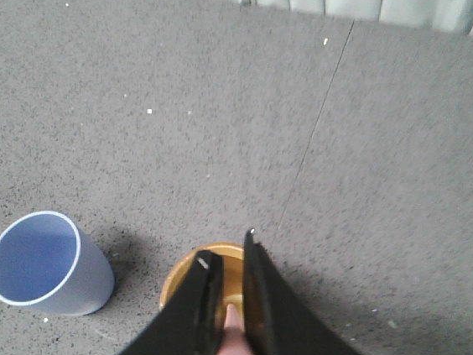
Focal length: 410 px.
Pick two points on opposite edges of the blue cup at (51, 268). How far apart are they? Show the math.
Physical size ≈ 7.6 cm
Endpoints: (43, 310), (62, 214)
Size in the image = √((62 - 43)² + (310 - 214)²) = 98 px
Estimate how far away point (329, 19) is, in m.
0.567
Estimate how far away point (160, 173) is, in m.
0.484
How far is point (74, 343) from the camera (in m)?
0.401
